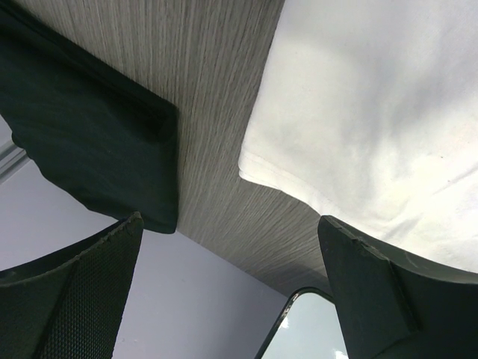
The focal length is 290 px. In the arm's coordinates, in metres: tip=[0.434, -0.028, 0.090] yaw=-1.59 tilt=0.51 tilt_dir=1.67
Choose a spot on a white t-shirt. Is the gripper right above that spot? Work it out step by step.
White t-shirt: at (362, 129)
Where the gripper would land: (289, 128)
Error right in the image ≈ 0.041 m
Error up in the image ≈ 0.018 m
Image right, in the arm's axes = (cos(yaw), sin(yaw)) = (cos(-1.59), sin(-1.59)) = (-0.019, -1.000)
Image up, in the arm's axes = (-sin(yaw), cos(yaw)) = (1.000, -0.019)
Move = error right × image right + error up × image up = 0.041 × (-0.019, -1.000) + 0.018 × (1.000, -0.019) = (0.017, -0.041) m
Goal = tip + move = (0.434, -0.028) + (0.017, -0.041) = (0.451, -0.069) m
Length of the move = √(0.017² + (-0.041)²) = 0.044 m
Lined up (within 0.02 m)? 0.044 ≥ 0.02, so no
